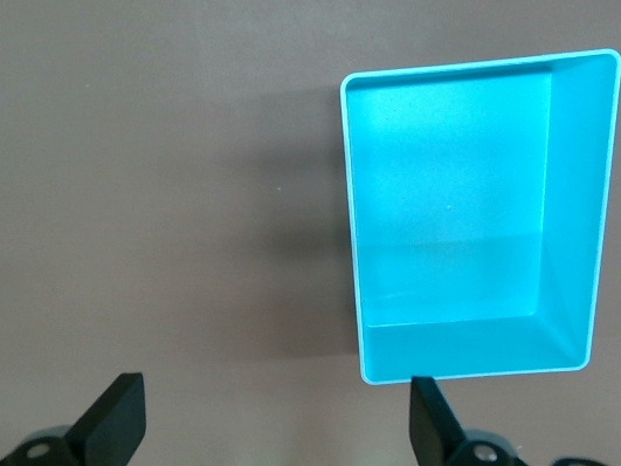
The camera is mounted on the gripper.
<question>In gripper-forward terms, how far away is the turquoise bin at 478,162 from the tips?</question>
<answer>approximately 35.7 cm</answer>
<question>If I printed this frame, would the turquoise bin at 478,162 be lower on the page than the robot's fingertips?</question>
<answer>no</answer>
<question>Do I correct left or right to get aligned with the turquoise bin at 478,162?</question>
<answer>right</answer>
